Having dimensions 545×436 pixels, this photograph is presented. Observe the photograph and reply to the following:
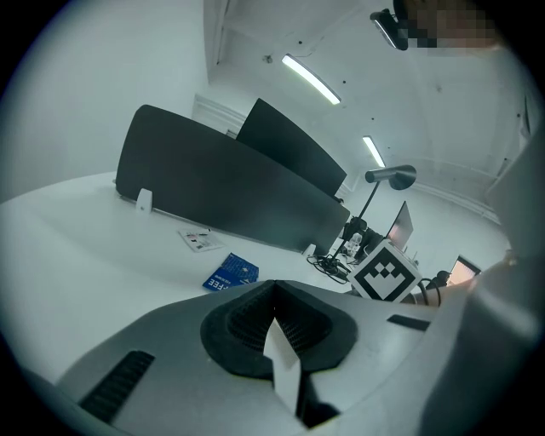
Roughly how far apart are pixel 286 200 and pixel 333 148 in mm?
3994

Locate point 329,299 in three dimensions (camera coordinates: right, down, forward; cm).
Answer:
(3.6, 5.3, 7.0)

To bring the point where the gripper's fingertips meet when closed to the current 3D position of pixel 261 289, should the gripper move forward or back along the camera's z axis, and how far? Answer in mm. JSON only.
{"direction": "back", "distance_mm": 20}

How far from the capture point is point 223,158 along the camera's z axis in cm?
28.7

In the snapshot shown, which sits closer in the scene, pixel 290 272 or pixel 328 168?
pixel 290 272

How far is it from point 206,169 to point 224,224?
0.157m

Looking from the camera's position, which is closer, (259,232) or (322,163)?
(259,232)

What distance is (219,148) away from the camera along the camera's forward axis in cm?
27.4

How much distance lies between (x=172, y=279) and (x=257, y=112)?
21.03 inches

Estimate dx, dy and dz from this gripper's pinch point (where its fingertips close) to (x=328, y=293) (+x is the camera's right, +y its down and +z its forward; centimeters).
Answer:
(3.1, 0.1, -3.1)

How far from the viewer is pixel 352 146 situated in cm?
329.9

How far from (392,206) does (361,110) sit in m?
2.706

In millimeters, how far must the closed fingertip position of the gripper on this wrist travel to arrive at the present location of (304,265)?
355

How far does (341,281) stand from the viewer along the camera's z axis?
421 mm

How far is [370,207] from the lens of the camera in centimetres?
345.0

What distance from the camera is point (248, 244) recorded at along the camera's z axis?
38.1 centimetres

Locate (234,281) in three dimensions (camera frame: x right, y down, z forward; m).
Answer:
(-0.070, 0.117, 0.211)

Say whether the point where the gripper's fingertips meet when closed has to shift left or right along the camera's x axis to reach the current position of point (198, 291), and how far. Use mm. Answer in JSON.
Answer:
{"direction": "left", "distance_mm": 122}

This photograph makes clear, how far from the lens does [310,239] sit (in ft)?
1.622

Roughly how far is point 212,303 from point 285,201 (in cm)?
34.9

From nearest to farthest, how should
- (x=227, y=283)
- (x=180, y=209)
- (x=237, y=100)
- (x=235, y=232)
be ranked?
1. (x=227, y=283)
2. (x=180, y=209)
3. (x=235, y=232)
4. (x=237, y=100)

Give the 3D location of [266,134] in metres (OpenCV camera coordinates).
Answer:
(-0.025, -0.307, 0.433)

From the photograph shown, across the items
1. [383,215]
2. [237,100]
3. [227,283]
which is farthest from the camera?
[383,215]

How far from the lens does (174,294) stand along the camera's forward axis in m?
0.136

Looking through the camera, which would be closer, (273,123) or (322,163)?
(273,123)

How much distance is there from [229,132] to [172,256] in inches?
130.52

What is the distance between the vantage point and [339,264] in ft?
1.833
